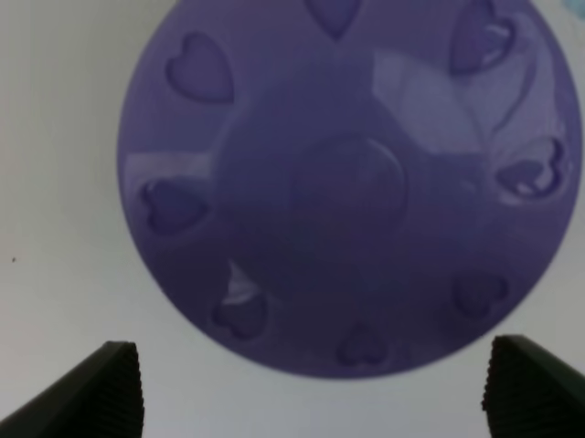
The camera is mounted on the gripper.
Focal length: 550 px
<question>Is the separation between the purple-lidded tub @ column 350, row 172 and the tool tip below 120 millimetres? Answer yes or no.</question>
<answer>yes</answer>
